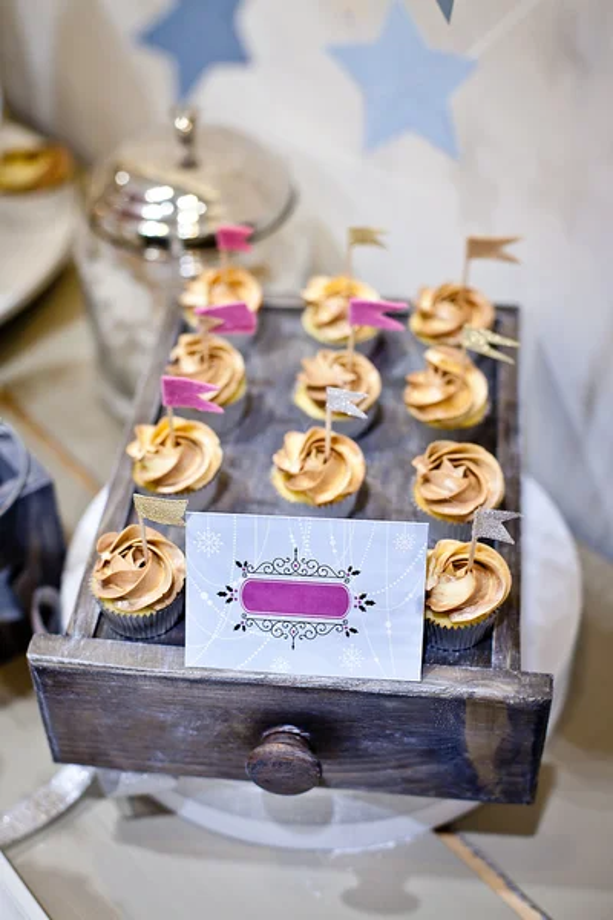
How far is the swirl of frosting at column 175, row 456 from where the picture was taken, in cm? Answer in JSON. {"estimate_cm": 88.9}
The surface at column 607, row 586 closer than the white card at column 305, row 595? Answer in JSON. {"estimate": false}
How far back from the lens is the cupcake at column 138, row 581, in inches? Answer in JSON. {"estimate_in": 32.4}
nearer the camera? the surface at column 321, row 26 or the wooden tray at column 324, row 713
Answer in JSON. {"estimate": "wooden tray at column 324, row 713"}
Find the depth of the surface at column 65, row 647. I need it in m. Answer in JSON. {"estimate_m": 0.820}
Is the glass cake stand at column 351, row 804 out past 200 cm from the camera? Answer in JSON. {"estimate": false}
